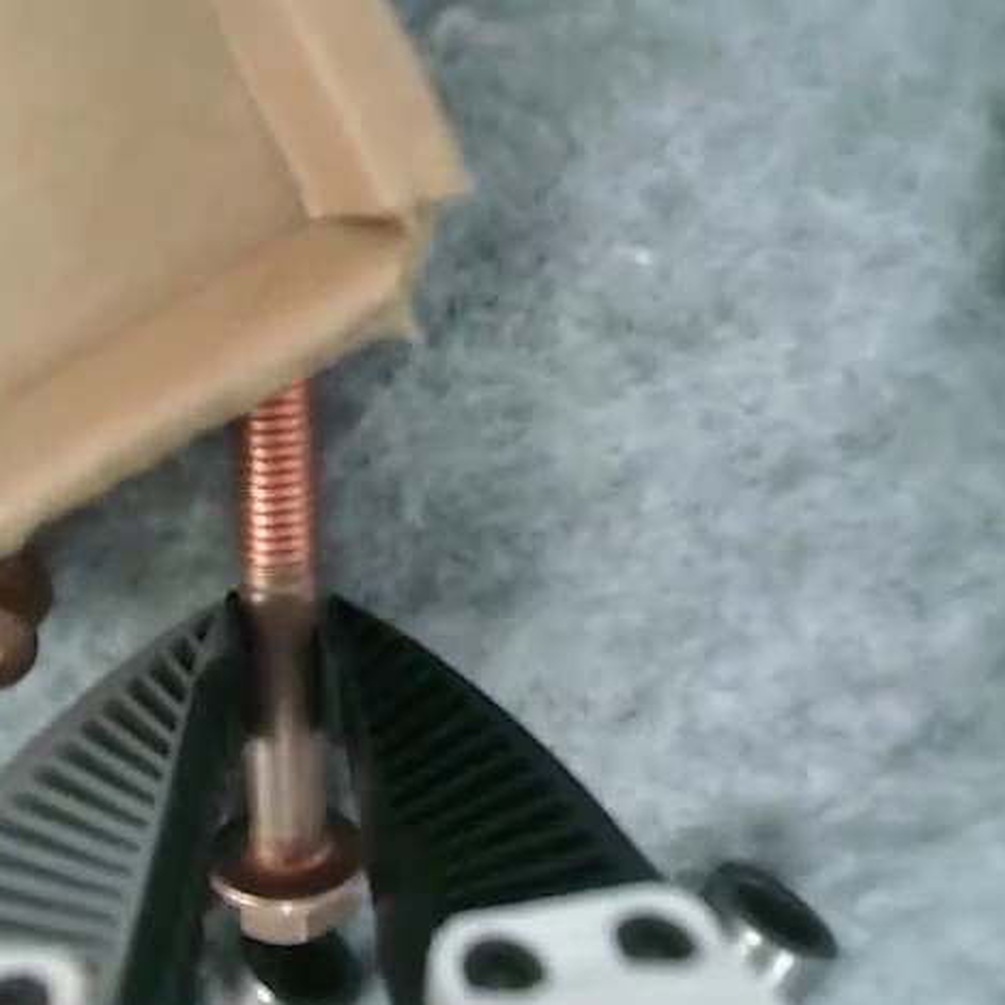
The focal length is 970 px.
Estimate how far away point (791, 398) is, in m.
0.112
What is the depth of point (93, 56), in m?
0.104
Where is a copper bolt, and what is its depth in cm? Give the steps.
Position in the image: (286, 868)
Opposite edges: (282, 943), (312, 427)
Apparent size = √((312 − 282)² + (943 − 427)²) = 517 px
Real size ≈ 6.6 cm
Distance = focal length × real size / apparent size = 970 × 6.6 / 517 = 12.4 cm
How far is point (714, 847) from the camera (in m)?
0.135
